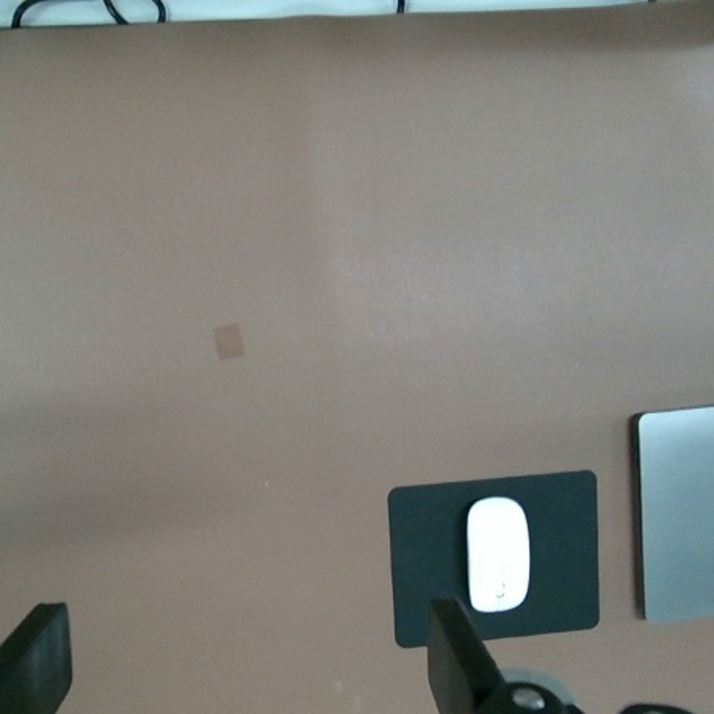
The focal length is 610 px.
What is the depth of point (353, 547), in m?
0.580
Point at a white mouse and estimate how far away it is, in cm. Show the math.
Position in the image: (495, 523)
Edge pixels: (497, 497), (497, 611)
Apparent size = 611 - 497 = 114 px
Actual size ≈ 11.4 cm
Depth = focal length · actual size / apparent size = 610 · 11.4 / 114 = 61.0 cm
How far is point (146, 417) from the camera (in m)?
0.557
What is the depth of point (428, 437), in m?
0.574
